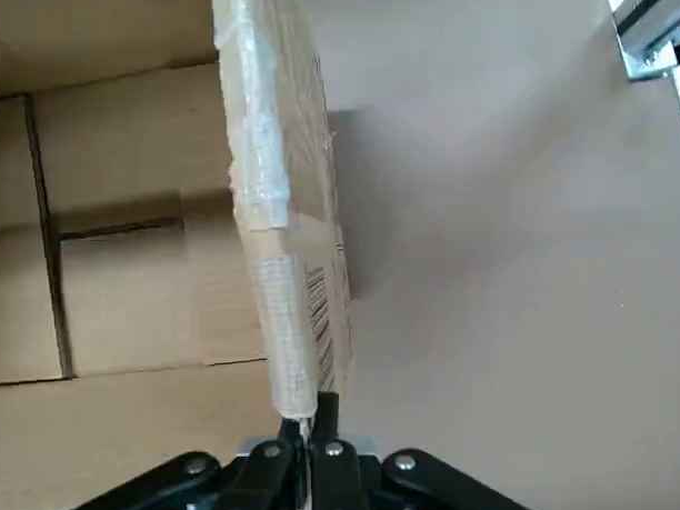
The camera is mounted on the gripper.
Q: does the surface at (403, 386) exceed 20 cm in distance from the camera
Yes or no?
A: Yes
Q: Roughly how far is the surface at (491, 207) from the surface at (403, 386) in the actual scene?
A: Roughly 17.0 cm
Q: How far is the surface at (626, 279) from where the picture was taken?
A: Roughly 35.9 cm
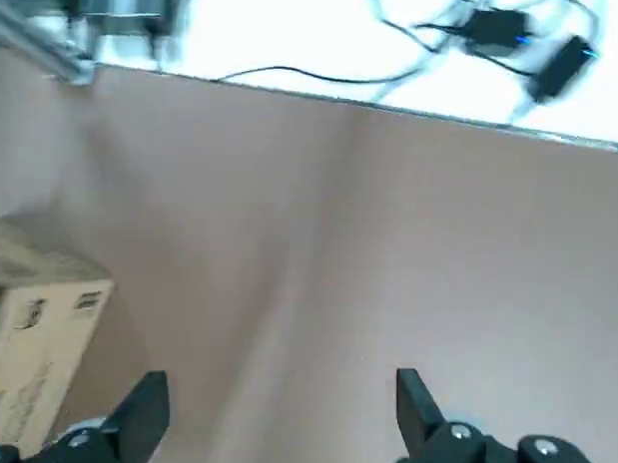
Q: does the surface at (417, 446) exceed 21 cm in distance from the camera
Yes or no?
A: No
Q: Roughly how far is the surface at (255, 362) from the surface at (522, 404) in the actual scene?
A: Roughly 38.8 cm
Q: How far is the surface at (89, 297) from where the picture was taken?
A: Roughly 56.0 cm
